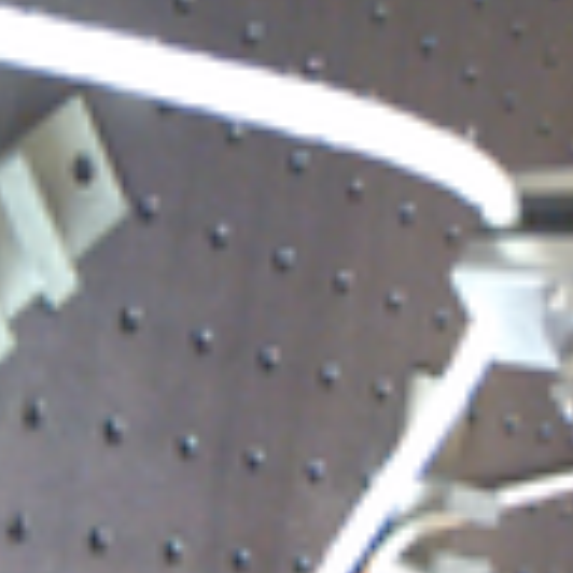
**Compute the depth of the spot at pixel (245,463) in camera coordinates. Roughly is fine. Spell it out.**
Two hundred fifty millimetres

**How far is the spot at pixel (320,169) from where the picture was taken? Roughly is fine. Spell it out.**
Two hundred sixty-four millimetres

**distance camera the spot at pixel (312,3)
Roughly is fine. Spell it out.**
Two hundred sixty millimetres

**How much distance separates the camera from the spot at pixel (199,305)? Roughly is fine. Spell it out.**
Two hundred thirty-nine millimetres

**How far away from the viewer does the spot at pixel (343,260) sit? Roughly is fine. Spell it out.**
Two hundred seventy millimetres

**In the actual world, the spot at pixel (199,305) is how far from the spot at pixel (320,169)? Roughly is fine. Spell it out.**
Fifty-six millimetres

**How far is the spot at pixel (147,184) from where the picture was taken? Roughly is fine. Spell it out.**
Two hundred twenty-nine millimetres

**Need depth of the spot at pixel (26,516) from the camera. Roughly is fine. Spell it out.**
Two hundred nine millimetres

